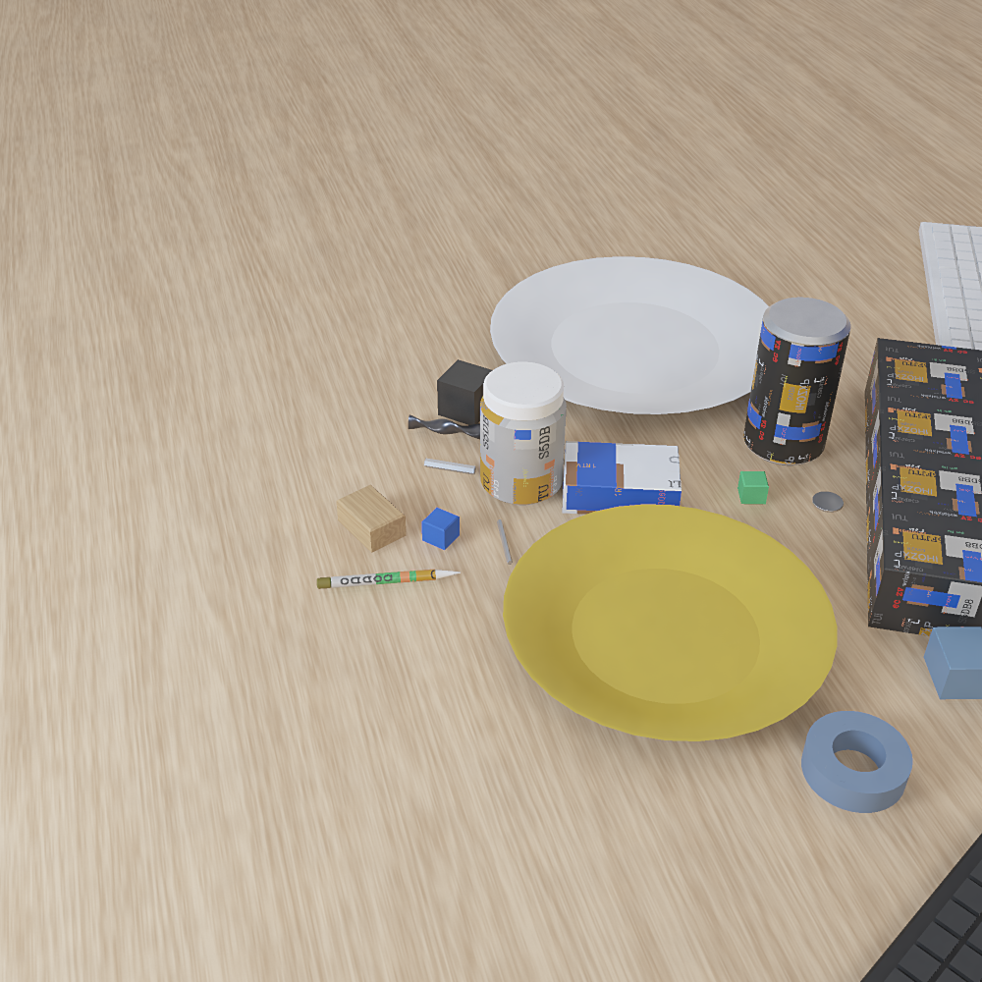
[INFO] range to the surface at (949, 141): 1.490 m
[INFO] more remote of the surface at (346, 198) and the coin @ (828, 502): the surface at (346, 198)
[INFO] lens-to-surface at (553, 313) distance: 1.170 m
